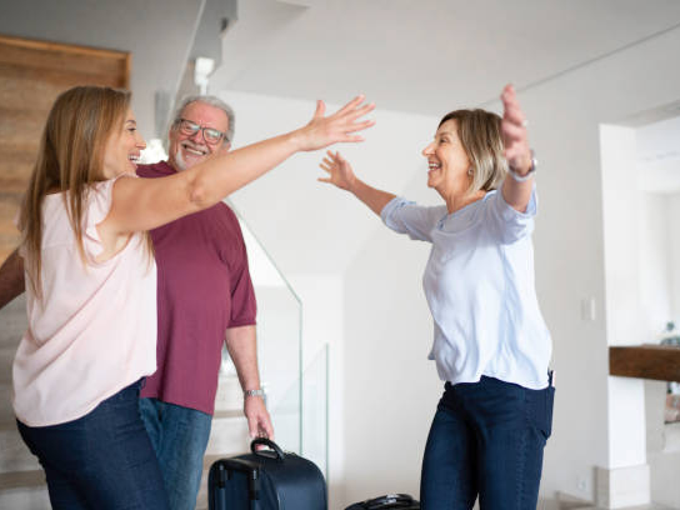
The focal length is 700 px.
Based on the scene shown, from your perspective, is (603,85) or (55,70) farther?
(55,70)

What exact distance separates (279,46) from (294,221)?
5.89ft

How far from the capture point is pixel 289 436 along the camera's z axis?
3150 millimetres

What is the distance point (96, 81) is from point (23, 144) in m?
0.80

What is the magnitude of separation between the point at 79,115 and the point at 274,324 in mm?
1958

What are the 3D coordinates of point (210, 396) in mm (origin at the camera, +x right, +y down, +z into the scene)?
(-319, 350, 1731)

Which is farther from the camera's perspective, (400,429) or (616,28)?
(400,429)

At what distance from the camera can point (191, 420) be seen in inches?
66.1

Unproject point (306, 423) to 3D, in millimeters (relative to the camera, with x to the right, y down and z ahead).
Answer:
(-158, 801, 3347)

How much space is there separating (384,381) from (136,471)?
4.53 metres

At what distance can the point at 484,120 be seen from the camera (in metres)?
1.70

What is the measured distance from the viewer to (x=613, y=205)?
388 cm

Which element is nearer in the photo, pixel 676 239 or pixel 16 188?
pixel 16 188

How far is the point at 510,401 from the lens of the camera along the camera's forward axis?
1.52m

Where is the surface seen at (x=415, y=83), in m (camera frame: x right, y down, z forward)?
(0.46, -1.05, 4.28)

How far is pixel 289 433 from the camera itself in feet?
10.3

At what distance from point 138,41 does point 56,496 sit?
16.3ft

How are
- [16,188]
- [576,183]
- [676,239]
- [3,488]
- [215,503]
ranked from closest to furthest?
[215,503]
[3,488]
[576,183]
[16,188]
[676,239]

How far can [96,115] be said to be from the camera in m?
1.31

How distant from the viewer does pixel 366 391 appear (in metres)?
5.77

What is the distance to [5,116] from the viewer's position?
17.6 ft

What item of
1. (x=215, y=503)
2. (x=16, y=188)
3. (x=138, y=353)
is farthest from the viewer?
(x=16, y=188)

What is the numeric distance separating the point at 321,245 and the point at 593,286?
229 centimetres
